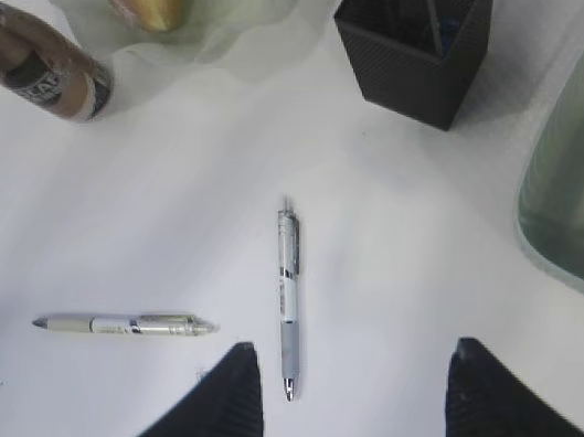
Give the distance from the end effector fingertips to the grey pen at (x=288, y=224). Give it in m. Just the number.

0.291

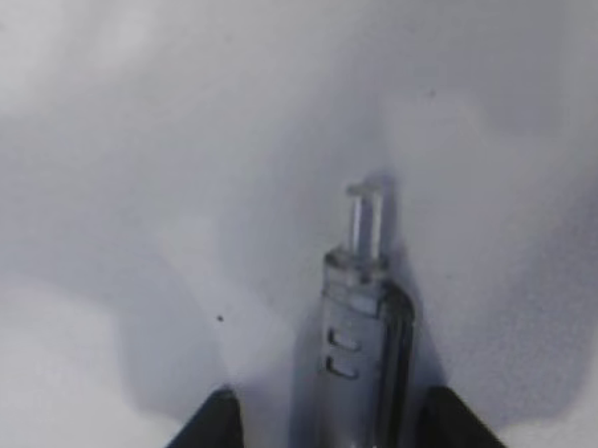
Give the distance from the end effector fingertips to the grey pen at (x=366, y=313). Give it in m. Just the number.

0.026

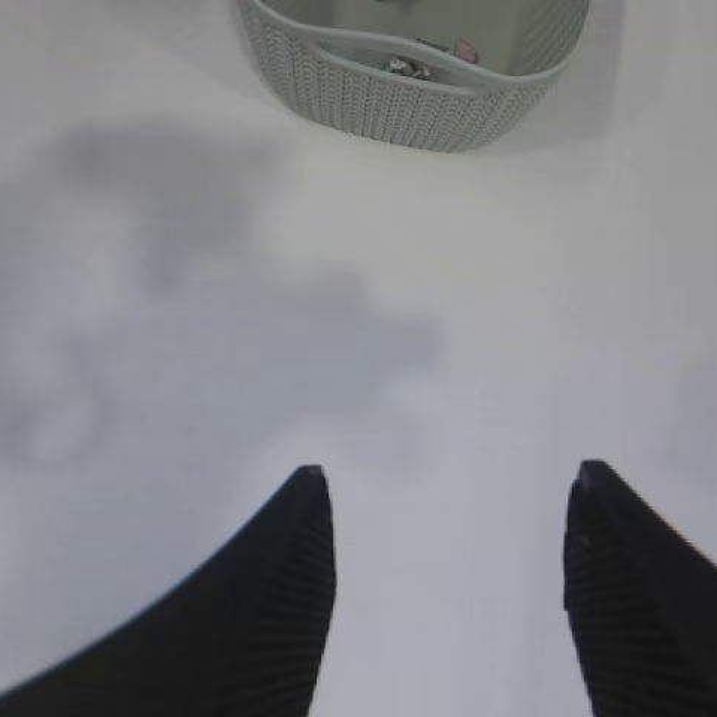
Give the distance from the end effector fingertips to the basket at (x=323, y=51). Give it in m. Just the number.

0.223

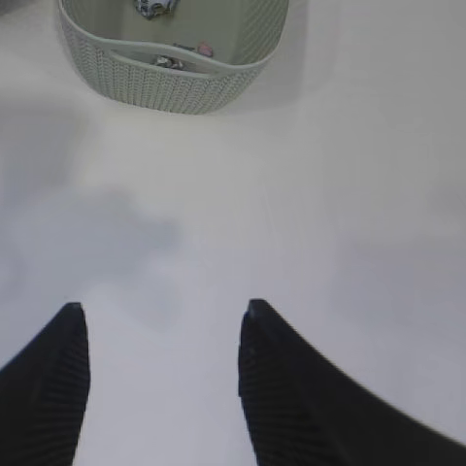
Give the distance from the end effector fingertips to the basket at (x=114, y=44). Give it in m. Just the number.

0.213

